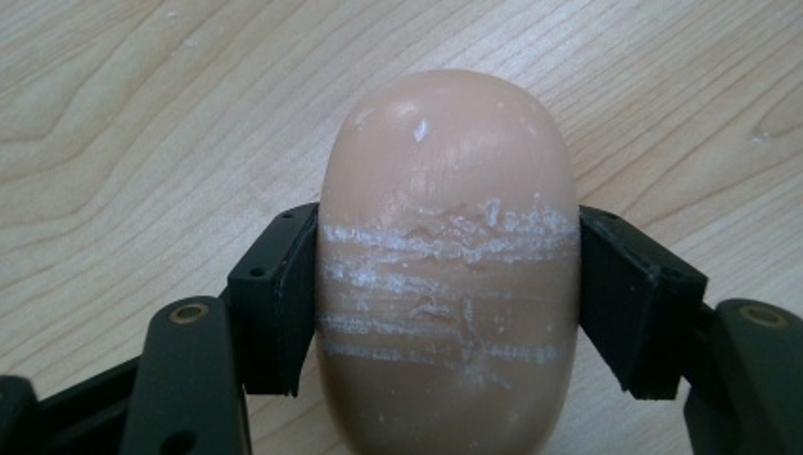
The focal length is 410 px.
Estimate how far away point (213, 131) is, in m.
0.121
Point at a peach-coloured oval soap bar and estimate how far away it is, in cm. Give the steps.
Location: (447, 260)
Edges: (317, 262), (578, 262)
Apparent size = 578 - 317 = 261 px
Physical size ~ 5.1 cm
Depth = focal length * physical size / apparent size = 410 * 5.1 / 261 = 8.0 cm
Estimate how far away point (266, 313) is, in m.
0.067
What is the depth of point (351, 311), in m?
0.076
